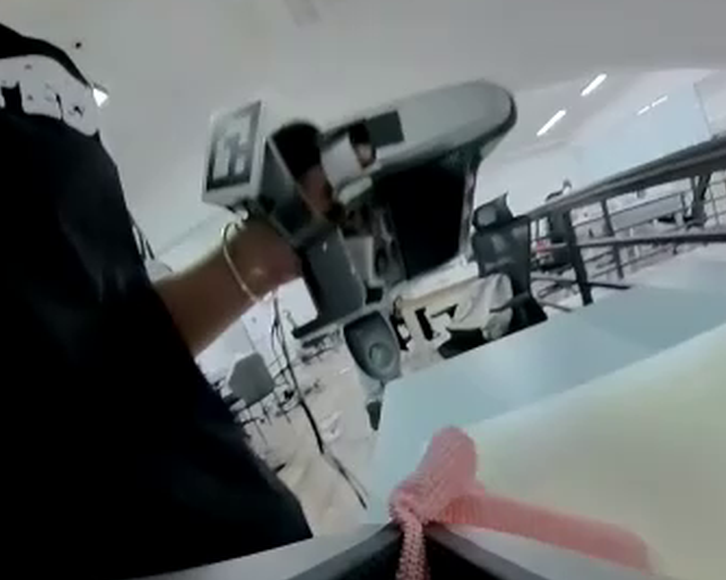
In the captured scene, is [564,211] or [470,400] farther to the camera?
[564,211]

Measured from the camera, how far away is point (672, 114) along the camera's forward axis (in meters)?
3.984

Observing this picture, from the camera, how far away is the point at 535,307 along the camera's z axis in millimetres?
1619

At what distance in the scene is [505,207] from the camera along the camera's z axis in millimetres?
1735

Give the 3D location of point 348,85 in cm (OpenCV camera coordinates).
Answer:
(-16.8, -188.0, 291.4)

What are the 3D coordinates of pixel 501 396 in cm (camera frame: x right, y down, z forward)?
(19.0, 14.4, 41.0)

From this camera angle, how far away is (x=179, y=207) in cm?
323.2

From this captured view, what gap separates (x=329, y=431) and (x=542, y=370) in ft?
7.919

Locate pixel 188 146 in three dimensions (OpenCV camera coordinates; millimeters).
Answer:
(-1722, -1445, 3107)

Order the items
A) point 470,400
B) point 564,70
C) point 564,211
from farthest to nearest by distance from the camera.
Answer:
point 564,70, point 564,211, point 470,400

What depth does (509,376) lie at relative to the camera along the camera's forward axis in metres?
0.455

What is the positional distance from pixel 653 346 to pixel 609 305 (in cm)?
23.8

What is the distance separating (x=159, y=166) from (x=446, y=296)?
310.5 centimetres

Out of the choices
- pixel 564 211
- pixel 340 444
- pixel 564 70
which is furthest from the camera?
pixel 564 70

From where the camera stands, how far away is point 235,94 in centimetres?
298.6

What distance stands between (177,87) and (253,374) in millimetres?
2908

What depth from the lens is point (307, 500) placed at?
1.665 metres

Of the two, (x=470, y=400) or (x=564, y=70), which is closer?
(x=470, y=400)

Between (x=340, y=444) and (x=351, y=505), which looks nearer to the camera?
(x=351, y=505)

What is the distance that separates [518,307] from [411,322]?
0.773 meters

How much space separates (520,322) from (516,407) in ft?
4.412

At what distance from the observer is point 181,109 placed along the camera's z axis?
9.957 ft

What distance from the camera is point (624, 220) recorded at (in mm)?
2866
